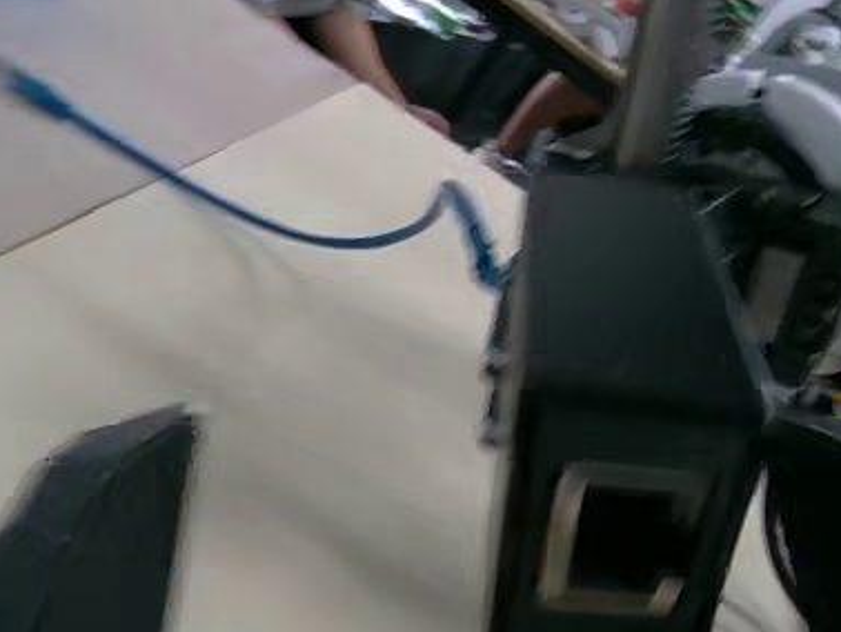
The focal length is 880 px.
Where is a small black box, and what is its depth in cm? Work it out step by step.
Location: (617, 368)
Edges: (504, 496), (743, 514)
Span in the image = sqrt((743 - 504)**2 + (514 - 496)**2) = 240 px
True span ~ 2.4 cm
Distance = focal length * true span / span in the image = 880 * 2.4 / 240 = 8.8 cm
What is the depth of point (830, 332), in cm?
17.1
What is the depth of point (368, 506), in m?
0.31
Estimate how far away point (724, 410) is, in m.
0.08
